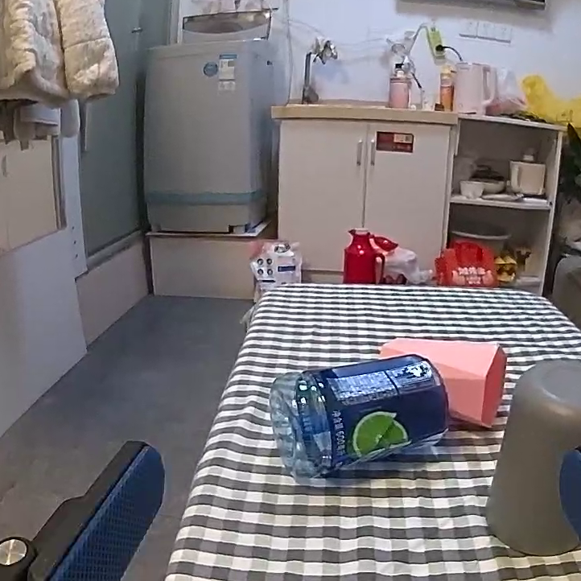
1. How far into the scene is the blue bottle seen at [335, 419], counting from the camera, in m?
The camera is 0.300 m from the blue bottle seen at [335, 419].
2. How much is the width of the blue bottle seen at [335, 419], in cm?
About 6.3 cm, judging by the image.
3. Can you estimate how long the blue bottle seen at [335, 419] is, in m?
I'd say 0.118 m.
